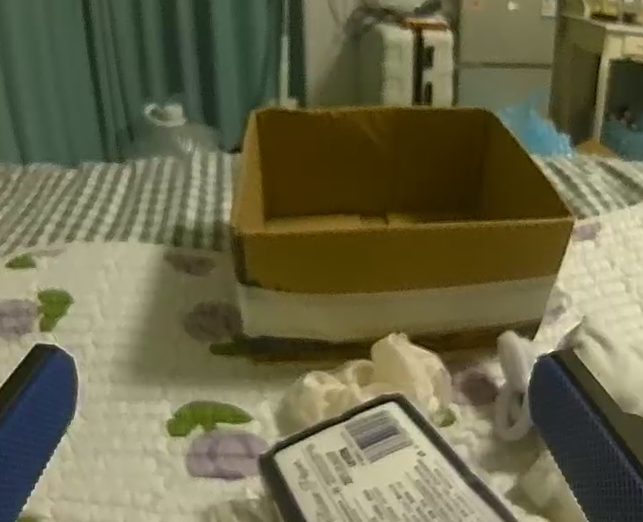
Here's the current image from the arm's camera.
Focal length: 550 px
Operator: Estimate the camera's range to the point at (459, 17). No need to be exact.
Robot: approx. 1.71 m
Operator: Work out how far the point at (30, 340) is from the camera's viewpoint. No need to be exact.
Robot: approx. 0.37 m
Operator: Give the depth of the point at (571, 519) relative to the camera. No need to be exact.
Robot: approx. 0.25 m
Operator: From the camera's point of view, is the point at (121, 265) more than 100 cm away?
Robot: no
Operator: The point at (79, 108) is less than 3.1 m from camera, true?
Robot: yes
